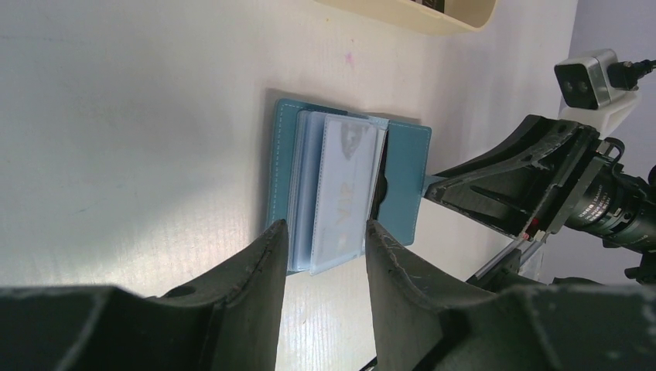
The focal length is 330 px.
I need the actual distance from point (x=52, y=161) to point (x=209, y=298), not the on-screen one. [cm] 10.1 centimeters
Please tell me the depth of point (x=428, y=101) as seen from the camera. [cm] 29.2 centimeters
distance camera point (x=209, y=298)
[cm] 6.4 centimeters
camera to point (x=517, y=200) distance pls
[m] 0.272 meters
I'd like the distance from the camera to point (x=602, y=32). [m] 0.580 meters
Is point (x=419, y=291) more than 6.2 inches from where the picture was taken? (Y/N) N
